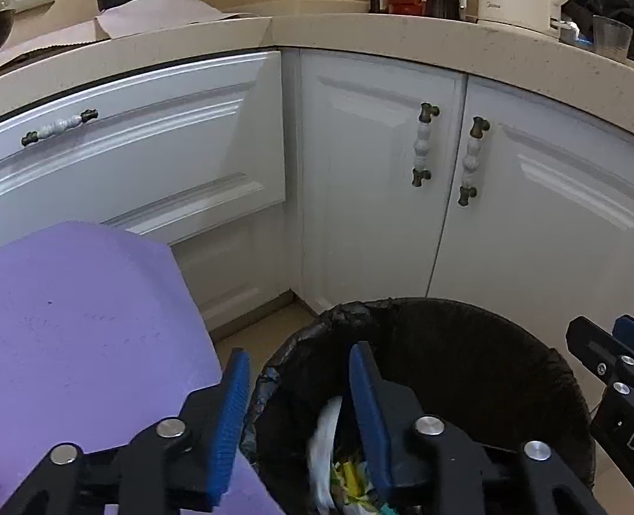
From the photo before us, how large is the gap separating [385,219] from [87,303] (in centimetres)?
47.8

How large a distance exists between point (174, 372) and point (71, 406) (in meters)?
0.063

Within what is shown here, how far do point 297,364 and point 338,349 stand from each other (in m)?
0.047

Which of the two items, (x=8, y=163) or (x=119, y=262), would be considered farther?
(x=8, y=163)

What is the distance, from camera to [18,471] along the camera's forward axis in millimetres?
113

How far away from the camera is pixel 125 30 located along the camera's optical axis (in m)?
0.444

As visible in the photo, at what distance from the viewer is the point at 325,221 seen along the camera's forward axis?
0.731 m

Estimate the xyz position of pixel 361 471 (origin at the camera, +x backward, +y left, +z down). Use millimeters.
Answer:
(-330, -48, 220)

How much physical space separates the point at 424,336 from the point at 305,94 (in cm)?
48.4

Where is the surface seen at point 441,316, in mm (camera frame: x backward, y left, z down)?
(-324, -116, 54)

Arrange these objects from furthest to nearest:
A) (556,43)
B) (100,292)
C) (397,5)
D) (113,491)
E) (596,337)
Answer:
(397,5)
(556,43)
(100,292)
(596,337)
(113,491)

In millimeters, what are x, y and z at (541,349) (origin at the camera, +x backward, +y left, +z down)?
(-273, -200, 80)

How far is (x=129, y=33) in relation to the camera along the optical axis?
0.432 meters

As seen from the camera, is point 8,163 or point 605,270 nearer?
point 605,270

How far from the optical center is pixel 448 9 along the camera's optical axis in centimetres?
60.9

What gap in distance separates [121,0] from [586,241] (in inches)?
36.56

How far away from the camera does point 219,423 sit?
80mm

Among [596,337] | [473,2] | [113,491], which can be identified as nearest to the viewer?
[113,491]

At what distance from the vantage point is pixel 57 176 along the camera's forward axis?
429 millimetres

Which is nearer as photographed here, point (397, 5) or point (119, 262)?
point (119, 262)

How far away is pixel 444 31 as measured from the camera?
13.56 inches

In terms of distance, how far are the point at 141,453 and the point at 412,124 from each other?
0.499 meters

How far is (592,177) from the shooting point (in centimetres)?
30.6
